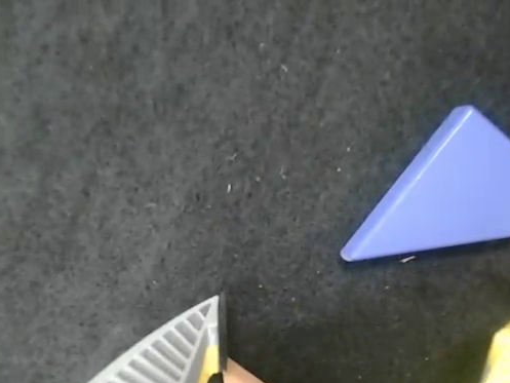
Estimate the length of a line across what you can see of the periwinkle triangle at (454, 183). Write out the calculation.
True span ≈ 3.0 cm
Edges: (445, 119), (464, 243)
Apparent span = sqrt((464 - 445)^2 + (243 - 119)^2) = 125 px
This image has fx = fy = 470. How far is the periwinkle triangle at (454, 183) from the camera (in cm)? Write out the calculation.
Distance from the camera = focal length * true span / apparent span = 470 * 3.0 / 125 = 11.3 cm
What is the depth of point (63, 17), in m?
0.108
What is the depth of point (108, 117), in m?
0.112
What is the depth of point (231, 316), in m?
0.122
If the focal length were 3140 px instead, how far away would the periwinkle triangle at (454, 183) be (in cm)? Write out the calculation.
Distance from the camera = focal length * true span / apparent span = 3140 * 3.0 / 125 = 75.4 cm
